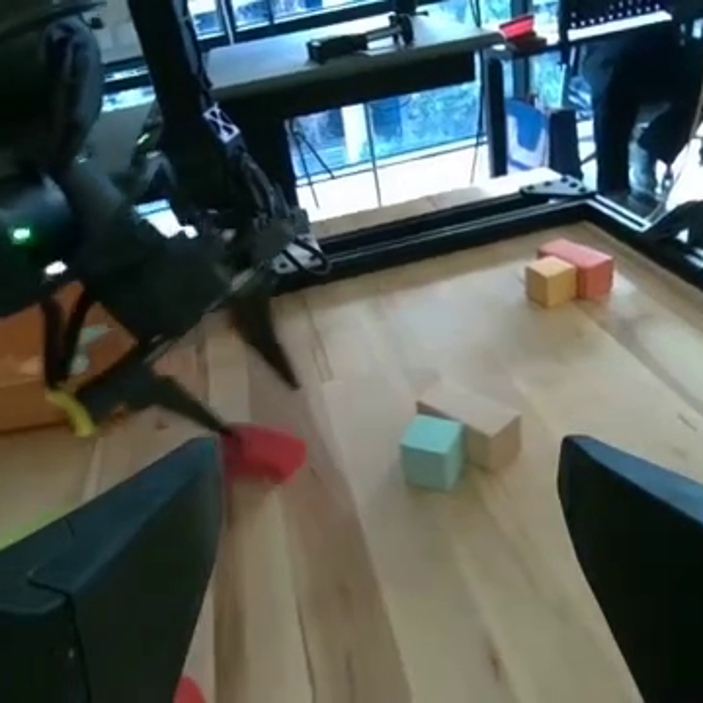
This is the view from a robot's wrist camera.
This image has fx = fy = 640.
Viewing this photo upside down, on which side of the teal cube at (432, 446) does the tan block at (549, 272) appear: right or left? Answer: left
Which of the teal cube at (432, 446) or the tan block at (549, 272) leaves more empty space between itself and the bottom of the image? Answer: the tan block
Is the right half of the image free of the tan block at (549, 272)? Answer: no
